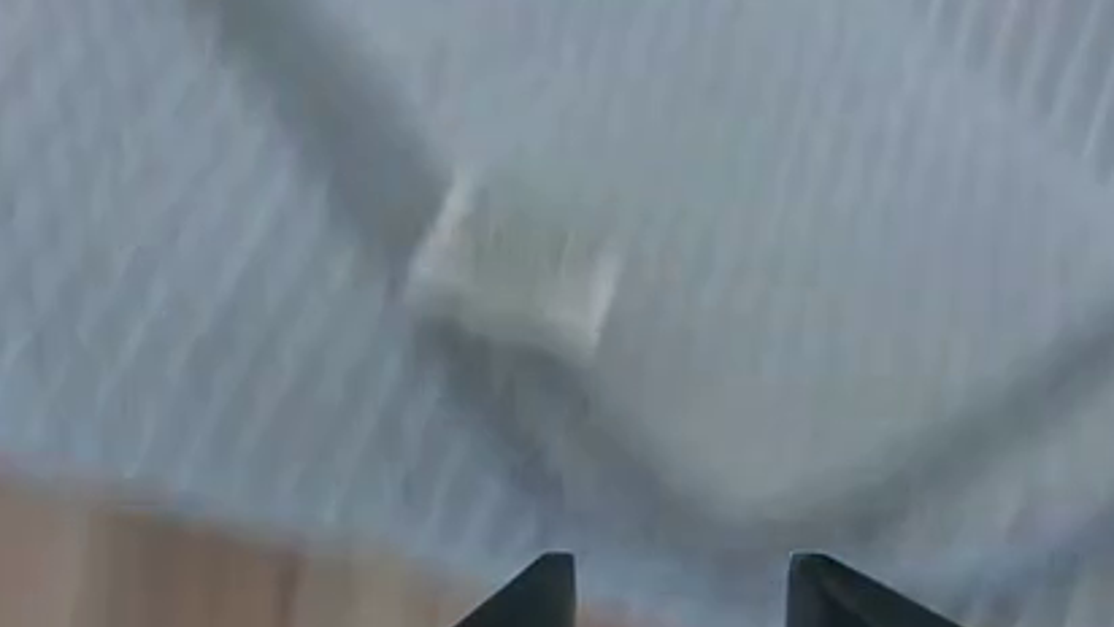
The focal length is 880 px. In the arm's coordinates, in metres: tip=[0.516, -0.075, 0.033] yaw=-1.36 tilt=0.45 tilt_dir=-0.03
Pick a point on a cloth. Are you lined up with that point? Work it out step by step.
Cloth: pixel (850, 147)
Going straight down, the gripper lands at: (632, 563)
Offset right in the image ≈ 0.038 m
Offset up in the image ≈ 0.074 m
Image right, in the arm's axes = (cos(yaw), sin(yaw)) = (cos(-1.36), sin(-1.36)) = (0.209, -0.978)
Image up, in the arm's axes = (-sin(yaw), cos(yaw)) = (0.978, 0.209)
Move = offset right × image right + offset up × image up = 0.038 × (0.209, -0.978) + 0.074 × (0.978, 0.209) = (0.080, -0.022) m
Target = tip + move = (0.516, -0.075) + (0.080, -0.022) = (0.596, -0.097) m
Distance to move = √(0.080² + (-0.022)²) = 0.083 m
Lined up (within 0.02 m)? 0.083 ≥ 0.02, so no
